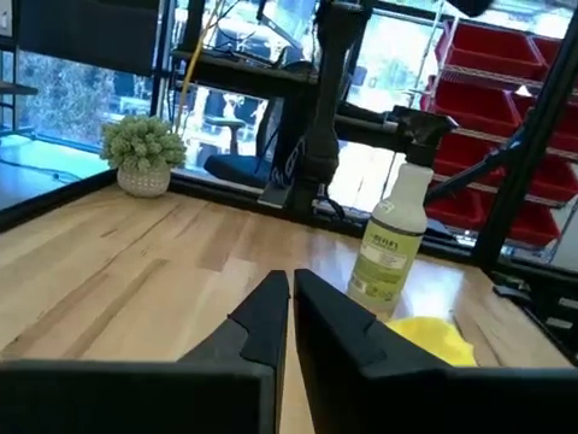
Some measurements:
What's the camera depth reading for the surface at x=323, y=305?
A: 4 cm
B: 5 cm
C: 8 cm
C
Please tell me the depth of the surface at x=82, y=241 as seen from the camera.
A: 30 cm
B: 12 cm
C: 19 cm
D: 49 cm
D
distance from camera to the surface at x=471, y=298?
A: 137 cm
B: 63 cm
B
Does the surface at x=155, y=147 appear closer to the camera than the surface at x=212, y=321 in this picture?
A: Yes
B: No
B
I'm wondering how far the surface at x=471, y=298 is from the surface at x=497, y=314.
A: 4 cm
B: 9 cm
A
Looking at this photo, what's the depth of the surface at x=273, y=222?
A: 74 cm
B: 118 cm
A
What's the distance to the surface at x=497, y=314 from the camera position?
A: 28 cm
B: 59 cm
B
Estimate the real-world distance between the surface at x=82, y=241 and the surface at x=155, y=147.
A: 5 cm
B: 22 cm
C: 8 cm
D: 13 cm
B
